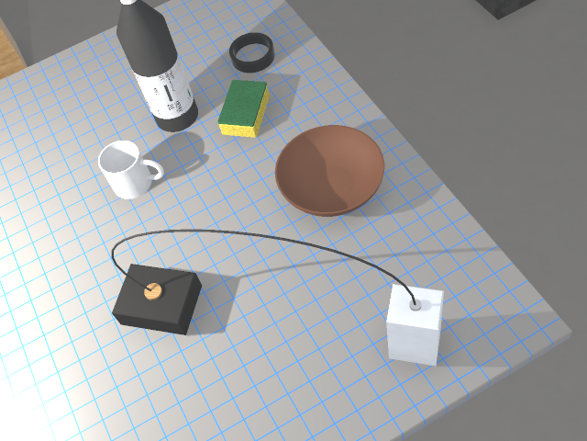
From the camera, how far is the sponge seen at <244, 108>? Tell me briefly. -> The sponge seen at <244, 108> lies at roughly 1.39 meters from the camera.
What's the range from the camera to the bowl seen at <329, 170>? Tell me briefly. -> The estimated depth of the bowl seen at <329, 170> from the camera is 1.32 meters.
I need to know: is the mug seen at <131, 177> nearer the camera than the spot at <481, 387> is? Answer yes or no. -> No.
